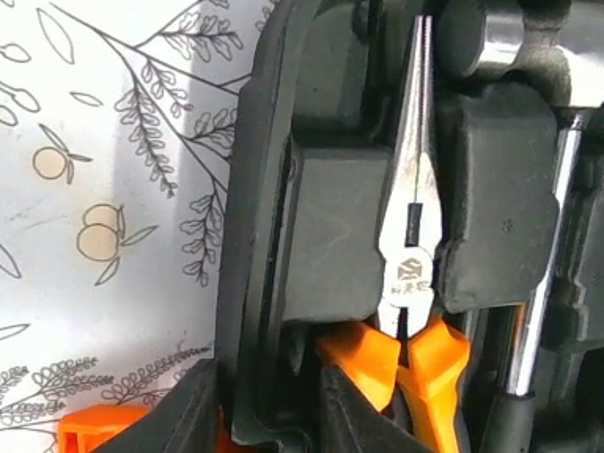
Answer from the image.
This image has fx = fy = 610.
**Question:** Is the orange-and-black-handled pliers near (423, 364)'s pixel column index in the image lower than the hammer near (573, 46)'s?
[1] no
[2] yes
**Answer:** [2] yes

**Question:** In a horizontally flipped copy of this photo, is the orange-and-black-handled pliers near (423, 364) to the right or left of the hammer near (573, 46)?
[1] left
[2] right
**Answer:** [2] right

